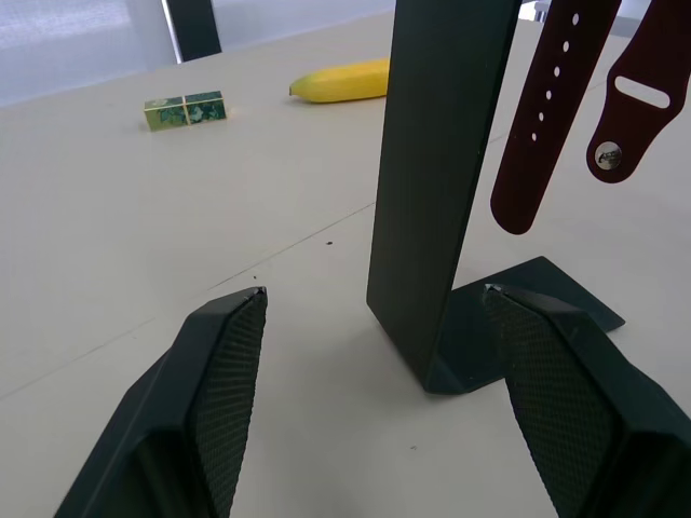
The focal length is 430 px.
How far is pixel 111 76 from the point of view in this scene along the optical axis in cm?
66.9

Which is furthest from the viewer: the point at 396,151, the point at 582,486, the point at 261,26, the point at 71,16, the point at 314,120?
the point at 261,26

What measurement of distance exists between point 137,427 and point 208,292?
7.34 inches

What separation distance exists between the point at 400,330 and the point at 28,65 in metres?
0.694

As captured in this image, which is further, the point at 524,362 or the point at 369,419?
the point at 369,419

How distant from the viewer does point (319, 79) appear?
0.422 metres

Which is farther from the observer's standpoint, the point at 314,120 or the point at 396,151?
the point at 314,120

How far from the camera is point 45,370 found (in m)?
0.203

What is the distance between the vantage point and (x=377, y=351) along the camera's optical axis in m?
0.202

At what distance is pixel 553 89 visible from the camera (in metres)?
0.122

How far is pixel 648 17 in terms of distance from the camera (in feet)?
0.381

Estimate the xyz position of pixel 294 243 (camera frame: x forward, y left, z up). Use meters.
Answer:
(0.266, 0.029, 0.010)

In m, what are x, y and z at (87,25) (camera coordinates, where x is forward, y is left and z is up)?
(0.617, 0.372, 0.347)

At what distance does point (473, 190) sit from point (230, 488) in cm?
9.1

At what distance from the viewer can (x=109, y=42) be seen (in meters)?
0.644

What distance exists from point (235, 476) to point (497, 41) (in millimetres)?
104

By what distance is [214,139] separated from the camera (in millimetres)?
382

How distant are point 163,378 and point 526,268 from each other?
0.219m

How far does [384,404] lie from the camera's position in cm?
18.2

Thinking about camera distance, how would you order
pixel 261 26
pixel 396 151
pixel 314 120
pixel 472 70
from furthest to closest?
pixel 261 26 → pixel 314 120 → pixel 396 151 → pixel 472 70

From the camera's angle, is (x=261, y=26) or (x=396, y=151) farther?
(x=261, y=26)

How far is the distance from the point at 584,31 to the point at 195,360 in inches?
4.91

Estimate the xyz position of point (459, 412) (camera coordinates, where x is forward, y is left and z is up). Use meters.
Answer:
(0.178, -0.050, -0.065)
